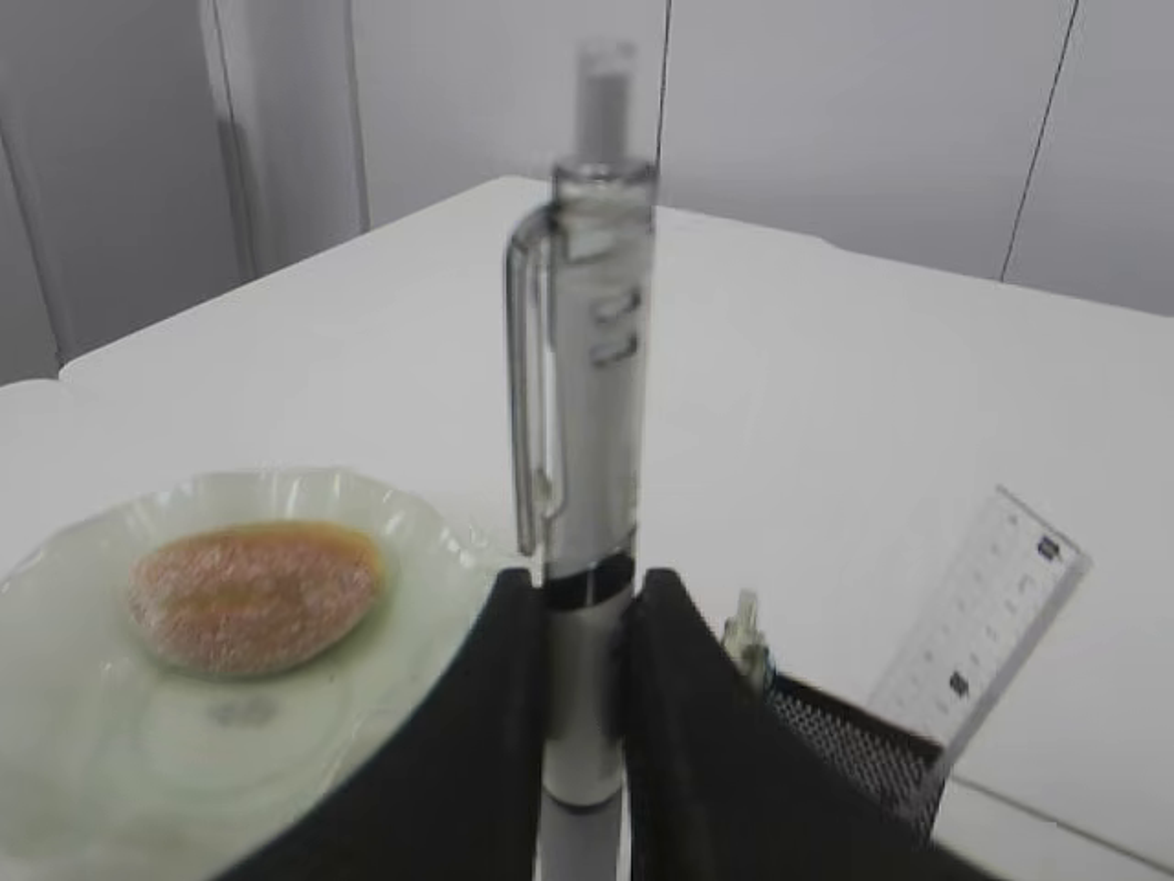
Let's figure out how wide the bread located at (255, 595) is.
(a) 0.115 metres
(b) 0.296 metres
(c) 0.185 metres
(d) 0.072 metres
(d)
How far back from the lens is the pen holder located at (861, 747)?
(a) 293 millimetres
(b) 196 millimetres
(a)
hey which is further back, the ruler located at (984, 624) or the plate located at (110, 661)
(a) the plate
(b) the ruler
(a)
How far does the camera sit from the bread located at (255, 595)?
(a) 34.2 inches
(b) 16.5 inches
(b)
